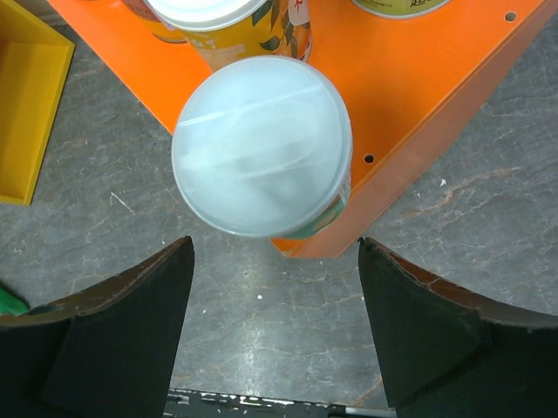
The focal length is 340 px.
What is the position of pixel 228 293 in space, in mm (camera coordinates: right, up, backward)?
(-81, -134, -550)

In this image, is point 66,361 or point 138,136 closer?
point 66,361

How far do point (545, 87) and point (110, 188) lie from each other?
0.72 metres

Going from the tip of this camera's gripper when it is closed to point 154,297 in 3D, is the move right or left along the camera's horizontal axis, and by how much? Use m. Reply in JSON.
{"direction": "left", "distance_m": 0.036}

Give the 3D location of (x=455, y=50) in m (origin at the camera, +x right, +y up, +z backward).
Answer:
(0.092, 0.084, -0.176)

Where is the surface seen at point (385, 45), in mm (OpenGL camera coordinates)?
(59, 90, -185)

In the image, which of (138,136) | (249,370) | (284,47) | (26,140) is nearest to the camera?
(284,47)

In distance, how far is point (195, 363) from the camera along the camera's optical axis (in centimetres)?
54.9

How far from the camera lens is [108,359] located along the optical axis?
76 millimetres

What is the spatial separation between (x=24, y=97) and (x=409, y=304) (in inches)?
33.95

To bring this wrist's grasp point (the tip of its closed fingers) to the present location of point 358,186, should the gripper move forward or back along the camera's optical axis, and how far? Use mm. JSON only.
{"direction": "forward", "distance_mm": 32}

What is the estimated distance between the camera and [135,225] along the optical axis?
60.9 cm

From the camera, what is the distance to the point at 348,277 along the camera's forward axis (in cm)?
50.8

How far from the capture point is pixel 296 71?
12.0 cm

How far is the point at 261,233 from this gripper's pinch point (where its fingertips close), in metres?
0.03

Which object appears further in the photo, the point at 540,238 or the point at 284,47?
the point at 540,238

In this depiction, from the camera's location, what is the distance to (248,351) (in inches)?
20.87

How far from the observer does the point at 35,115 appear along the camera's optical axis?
0.68 metres

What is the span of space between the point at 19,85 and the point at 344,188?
840 mm

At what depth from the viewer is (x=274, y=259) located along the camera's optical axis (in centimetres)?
53.9

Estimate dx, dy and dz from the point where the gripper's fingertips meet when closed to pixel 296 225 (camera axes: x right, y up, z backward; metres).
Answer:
(0.008, 0.011, 0.031)

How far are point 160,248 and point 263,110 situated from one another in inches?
20.49

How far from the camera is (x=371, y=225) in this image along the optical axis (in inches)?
20.02

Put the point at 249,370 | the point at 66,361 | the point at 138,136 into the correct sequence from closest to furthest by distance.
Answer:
the point at 66,361 → the point at 249,370 → the point at 138,136

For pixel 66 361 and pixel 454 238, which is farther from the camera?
pixel 454 238

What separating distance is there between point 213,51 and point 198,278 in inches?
18.27

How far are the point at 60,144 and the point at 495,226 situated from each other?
783 millimetres
